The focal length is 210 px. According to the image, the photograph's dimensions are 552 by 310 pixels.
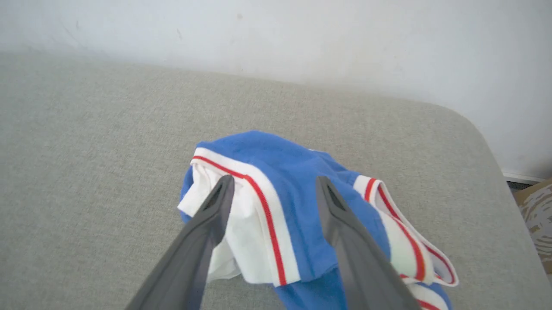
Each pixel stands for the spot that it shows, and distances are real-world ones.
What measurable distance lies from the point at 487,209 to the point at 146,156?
414 mm

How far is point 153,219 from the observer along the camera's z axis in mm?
203

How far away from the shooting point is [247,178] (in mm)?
167

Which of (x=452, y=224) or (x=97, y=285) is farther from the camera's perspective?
(x=452, y=224)

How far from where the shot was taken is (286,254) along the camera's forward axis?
0.473 feet

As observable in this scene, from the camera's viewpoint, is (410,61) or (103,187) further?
(410,61)

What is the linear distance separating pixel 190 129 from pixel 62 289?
0.190 meters

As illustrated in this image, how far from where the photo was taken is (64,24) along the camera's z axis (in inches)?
16.86

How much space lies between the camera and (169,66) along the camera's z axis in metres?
0.482

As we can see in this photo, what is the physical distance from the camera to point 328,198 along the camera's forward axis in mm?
93

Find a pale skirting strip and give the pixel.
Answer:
(519, 176)

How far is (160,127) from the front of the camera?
267 millimetres

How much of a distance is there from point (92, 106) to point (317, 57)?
0.372 m

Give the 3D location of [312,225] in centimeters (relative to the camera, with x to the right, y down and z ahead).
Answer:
(2.7, 4.9, 14.6)

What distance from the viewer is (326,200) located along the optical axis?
3.58 inches

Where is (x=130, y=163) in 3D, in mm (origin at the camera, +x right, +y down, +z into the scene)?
(-157, 10, 233)

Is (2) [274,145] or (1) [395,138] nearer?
(2) [274,145]

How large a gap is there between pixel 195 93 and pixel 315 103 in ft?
0.587

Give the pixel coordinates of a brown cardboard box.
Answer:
[536, 203]
